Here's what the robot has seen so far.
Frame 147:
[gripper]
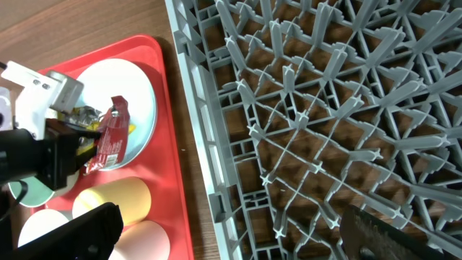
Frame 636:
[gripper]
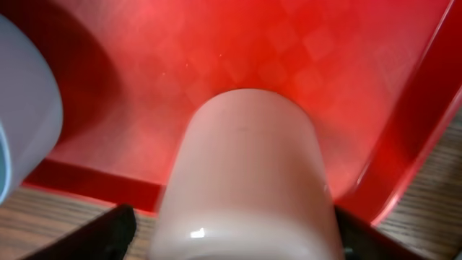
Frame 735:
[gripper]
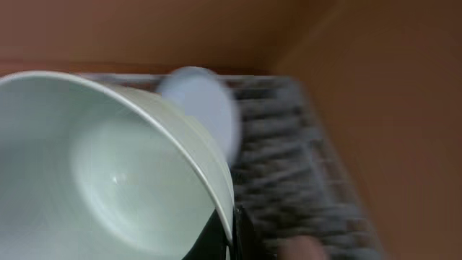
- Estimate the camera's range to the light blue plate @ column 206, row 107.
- 34.7 centimeters
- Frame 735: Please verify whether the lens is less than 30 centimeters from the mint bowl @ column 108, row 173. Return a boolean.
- True
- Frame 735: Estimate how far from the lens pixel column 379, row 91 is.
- 46.6 centimeters
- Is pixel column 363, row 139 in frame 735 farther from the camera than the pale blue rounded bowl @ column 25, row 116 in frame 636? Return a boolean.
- True
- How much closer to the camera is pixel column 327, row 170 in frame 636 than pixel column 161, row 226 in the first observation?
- 22.0 centimeters
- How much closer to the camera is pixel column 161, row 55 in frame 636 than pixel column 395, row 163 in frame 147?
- 15.0 centimeters
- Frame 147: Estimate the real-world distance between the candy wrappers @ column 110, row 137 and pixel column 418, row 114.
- 38.9 centimeters
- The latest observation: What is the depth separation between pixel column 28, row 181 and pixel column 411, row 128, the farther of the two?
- 31.2 centimeters
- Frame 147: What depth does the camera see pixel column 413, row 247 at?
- 6.0 centimeters
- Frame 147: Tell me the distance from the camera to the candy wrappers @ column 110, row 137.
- 32.9 centimeters
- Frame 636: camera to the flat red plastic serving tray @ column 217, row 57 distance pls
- 11.9 centimeters
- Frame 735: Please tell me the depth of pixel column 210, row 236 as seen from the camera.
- 6.6 centimeters
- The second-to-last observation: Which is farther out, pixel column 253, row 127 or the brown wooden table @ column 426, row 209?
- The brown wooden table @ column 426, row 209
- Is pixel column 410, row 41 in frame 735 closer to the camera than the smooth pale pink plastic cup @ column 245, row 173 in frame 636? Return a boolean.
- False
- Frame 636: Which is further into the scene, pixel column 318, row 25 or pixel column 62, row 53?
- Pixel column 62, row 53
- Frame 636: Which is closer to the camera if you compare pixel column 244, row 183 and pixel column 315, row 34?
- Pixel column 244, row 183
